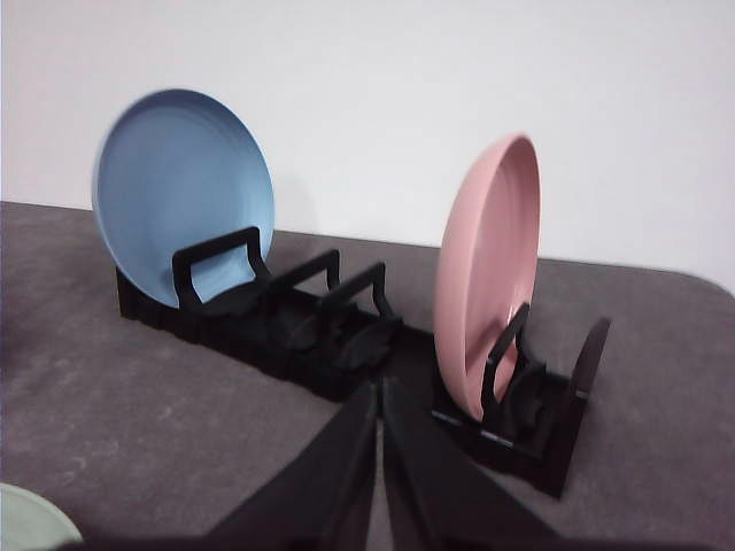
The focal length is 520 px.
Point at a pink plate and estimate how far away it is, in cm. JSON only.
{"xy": [486, 274], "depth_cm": 40.8}
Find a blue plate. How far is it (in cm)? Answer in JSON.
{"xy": [182, 178], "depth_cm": 49.2}
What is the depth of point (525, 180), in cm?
39.6
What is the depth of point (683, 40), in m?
0.631
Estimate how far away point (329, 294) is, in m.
0.393
